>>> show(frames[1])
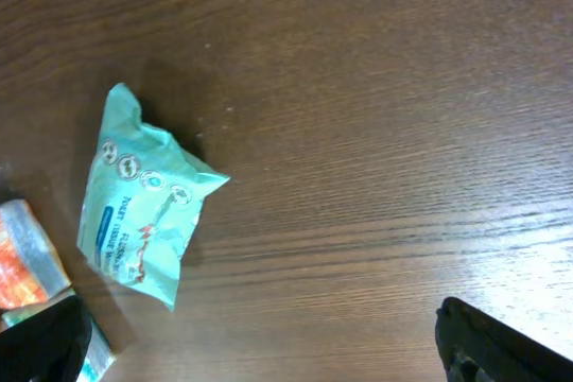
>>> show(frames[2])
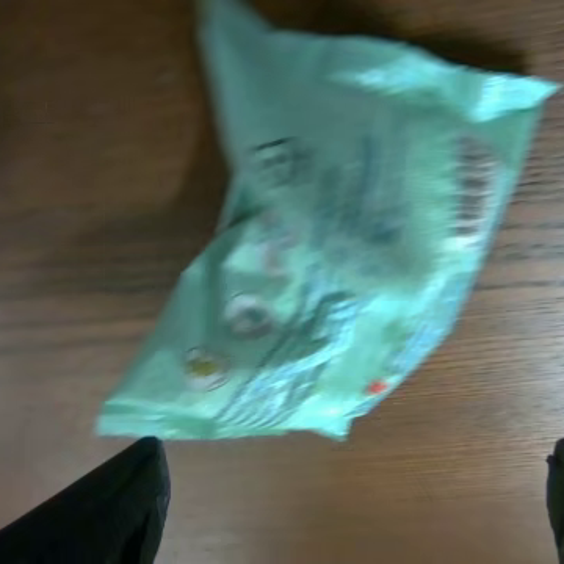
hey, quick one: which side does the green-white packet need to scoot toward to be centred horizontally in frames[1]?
right

